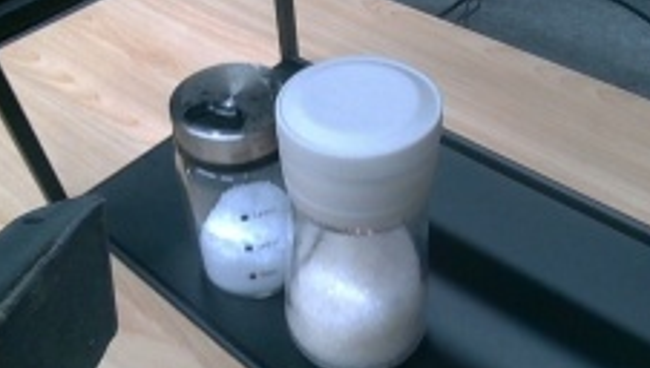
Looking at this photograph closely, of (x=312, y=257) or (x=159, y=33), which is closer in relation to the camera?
(x=312, y=257)

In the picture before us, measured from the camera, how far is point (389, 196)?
0.21 m

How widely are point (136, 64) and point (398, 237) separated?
339 millimetres

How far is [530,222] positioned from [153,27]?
35.6 centimetres

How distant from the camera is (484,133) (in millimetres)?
424

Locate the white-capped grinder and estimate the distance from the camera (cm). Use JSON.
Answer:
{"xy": [358, 211], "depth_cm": 21.2}

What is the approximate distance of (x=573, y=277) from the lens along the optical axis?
0.33m

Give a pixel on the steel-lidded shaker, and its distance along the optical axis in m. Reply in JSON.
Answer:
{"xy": [231, 176], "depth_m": 0.265}

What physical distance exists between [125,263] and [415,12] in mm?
330

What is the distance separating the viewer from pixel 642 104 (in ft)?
1.45

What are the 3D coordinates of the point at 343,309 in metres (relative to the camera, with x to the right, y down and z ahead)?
(0.008, 0.051, 0.257)

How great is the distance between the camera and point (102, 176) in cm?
40.6

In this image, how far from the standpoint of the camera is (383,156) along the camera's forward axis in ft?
0.65

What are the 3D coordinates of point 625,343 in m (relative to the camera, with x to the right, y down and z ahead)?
(0.144, 0.076, 0.299)

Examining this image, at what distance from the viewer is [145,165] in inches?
15.59

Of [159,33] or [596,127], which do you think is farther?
[159,33]

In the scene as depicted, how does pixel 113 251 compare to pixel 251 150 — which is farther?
pixel 113 251

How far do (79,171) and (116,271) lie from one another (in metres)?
0.10

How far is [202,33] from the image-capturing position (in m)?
0.53
